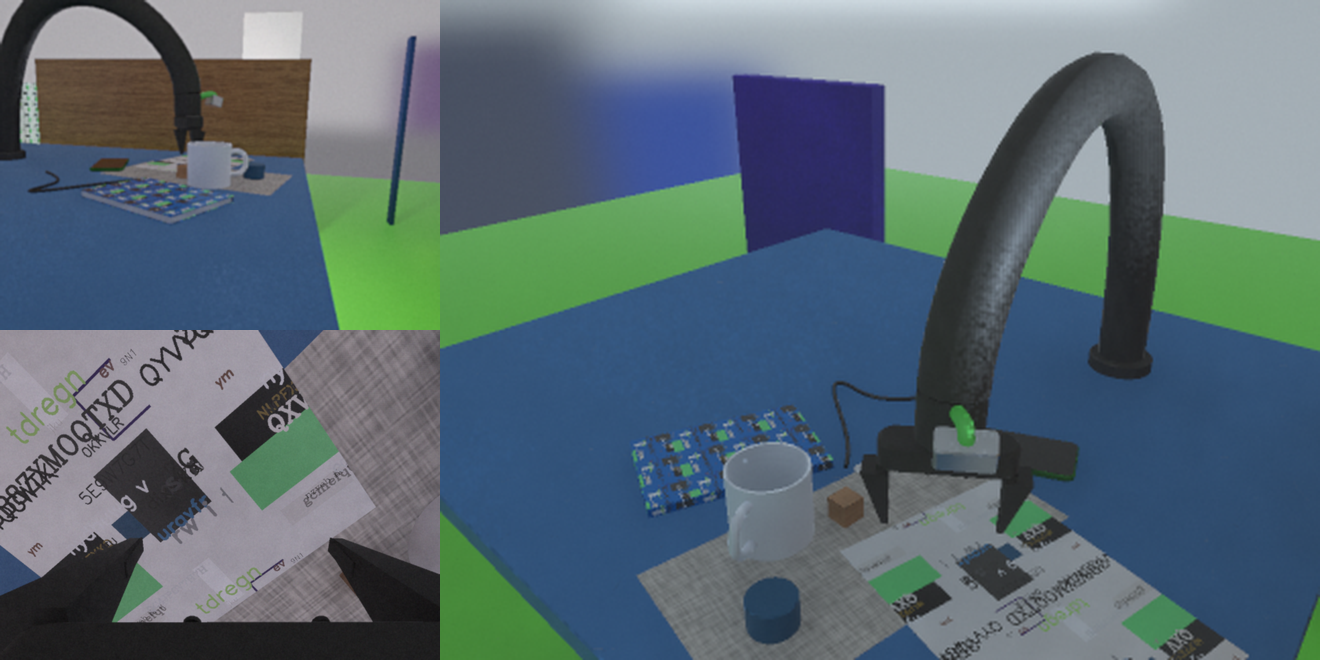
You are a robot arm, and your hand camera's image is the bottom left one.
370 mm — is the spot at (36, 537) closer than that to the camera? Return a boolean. True
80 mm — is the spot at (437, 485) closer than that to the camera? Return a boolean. False
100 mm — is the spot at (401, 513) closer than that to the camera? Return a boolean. False
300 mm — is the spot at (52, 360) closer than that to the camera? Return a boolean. True
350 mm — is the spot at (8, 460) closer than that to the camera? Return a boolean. True
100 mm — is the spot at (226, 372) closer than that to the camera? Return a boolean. False
